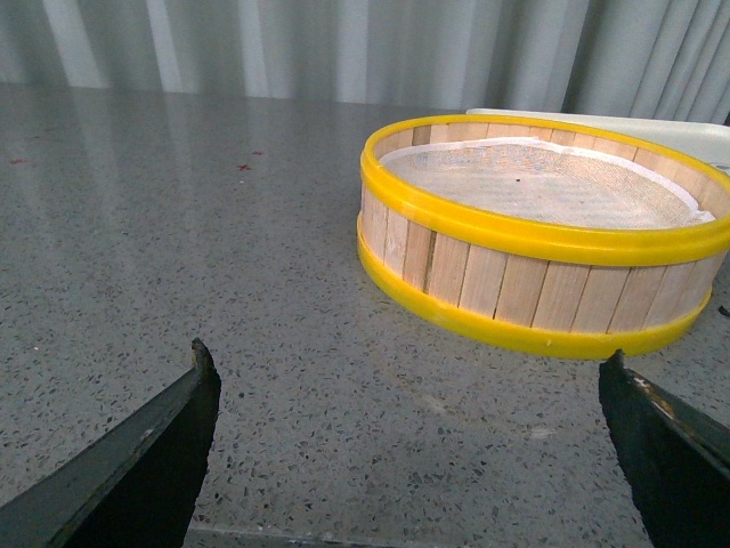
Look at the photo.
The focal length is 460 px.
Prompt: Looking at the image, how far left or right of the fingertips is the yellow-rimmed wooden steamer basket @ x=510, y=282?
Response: 0.059 m to the right

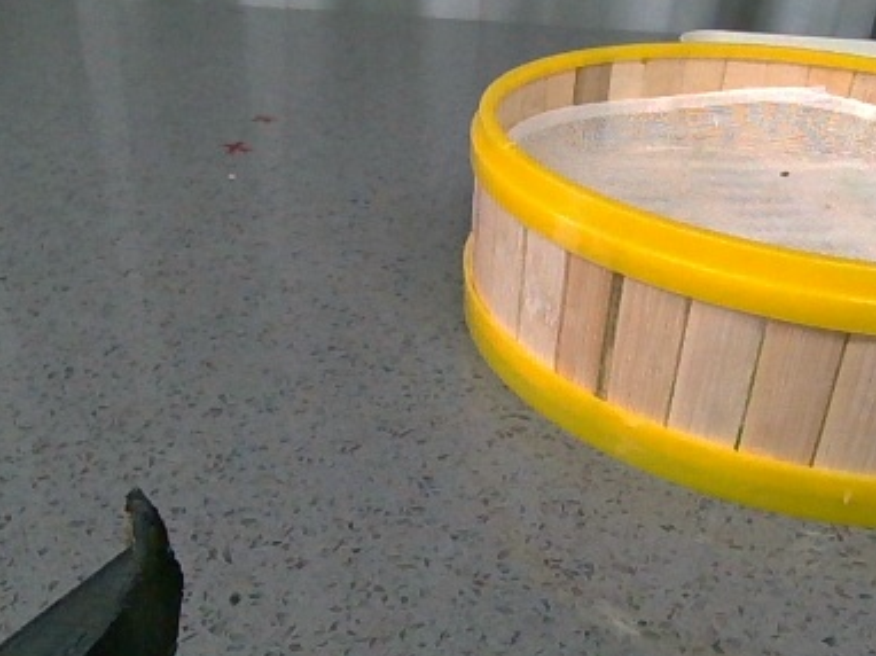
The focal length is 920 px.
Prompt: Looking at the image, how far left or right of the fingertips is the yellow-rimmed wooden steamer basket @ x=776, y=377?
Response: 0.062 m to the right

